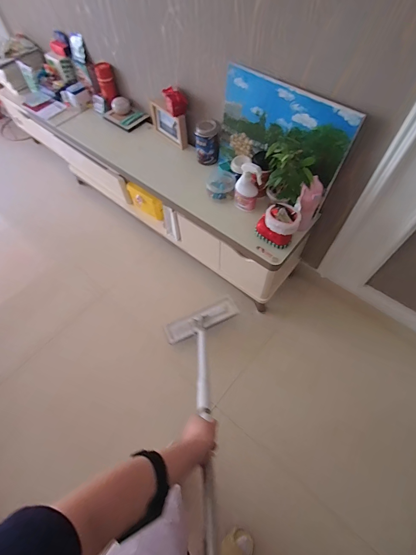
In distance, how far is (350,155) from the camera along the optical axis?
3.004 feet

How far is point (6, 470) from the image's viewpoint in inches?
55.10

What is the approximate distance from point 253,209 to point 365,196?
15.07 inches

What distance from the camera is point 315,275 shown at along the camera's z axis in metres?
1.365

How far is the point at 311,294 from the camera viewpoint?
4.623 ft

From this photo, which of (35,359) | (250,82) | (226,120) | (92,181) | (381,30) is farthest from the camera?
(92,181)

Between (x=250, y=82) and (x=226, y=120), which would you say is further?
(x=226, y=120)

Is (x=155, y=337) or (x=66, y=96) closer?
(x=66, y=96)

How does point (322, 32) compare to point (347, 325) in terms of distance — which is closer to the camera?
point (322, 32)

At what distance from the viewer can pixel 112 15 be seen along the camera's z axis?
1187mm

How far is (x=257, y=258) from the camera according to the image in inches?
42.54

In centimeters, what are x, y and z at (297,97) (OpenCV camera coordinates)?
(27.5, -55.0, 86.6)

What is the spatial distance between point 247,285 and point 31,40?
74.38 inches

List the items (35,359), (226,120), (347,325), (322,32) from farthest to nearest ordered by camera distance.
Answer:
(35,359) > (347,325) > (226,120) > (322,32)

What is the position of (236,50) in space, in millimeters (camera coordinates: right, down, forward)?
(94, -751, 935)

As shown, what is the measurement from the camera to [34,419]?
1.540 metres

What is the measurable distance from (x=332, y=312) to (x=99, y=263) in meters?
1.717

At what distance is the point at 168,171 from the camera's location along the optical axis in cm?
139.2

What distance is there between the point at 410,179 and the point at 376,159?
11.0 cm

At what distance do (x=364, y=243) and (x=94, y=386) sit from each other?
1679 millimetres

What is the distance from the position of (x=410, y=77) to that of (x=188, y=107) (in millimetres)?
800

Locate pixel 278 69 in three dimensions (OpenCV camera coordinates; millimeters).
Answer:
(218, -644, 875)

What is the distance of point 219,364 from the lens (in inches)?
48.47
